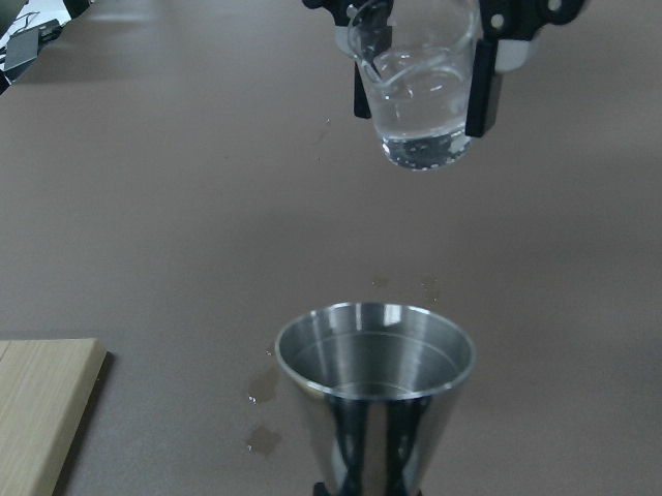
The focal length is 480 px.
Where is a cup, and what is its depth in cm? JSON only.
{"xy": [410, 45], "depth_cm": 17.8}
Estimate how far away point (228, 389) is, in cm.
31.0
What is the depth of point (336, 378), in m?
0.140
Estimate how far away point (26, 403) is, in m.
0.297
